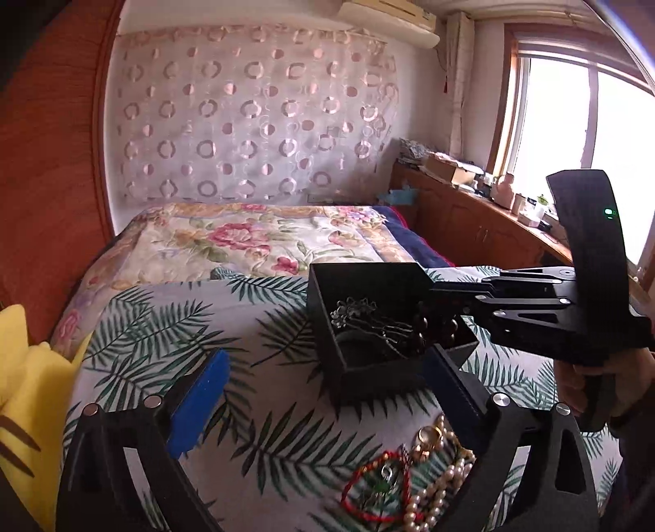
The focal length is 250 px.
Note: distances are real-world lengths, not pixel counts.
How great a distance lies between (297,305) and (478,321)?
0.198 metres

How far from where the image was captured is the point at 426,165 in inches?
68.77

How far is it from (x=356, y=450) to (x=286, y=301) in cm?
18.0

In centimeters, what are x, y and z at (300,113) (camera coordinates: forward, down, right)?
(162.5, -127.1, -20.1)

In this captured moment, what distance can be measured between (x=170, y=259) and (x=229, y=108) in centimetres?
136.8

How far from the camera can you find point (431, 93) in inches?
68.22

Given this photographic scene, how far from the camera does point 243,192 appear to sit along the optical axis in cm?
187.1

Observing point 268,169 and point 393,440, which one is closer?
point 393,440

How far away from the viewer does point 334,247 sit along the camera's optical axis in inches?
40.44

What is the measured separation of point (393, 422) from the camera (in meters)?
0.179

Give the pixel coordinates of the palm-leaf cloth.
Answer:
(254,400)

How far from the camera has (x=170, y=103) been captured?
1241 millimetres

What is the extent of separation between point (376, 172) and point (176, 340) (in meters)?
2.192

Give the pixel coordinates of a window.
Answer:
(593,135)

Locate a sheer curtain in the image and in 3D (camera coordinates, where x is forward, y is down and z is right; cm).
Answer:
(254, 115), at (153.3, -121.9, -54.3)

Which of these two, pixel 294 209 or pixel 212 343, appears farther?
pixel 294 209

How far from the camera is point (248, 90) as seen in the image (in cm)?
140.1

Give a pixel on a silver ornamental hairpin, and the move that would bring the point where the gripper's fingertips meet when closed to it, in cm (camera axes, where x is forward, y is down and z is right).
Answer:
(364, 319), offset (14.2, 1.0, 4.2)

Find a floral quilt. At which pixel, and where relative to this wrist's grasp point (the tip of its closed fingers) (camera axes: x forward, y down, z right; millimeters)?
[245,241], offset (856, -186, -331)

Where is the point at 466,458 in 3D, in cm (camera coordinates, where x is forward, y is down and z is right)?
(14.3, 14.8, 11.5)

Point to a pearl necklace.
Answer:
(438, 490)

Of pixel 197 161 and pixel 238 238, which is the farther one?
pixel 197 161

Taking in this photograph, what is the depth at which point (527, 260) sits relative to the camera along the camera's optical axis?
1041mm
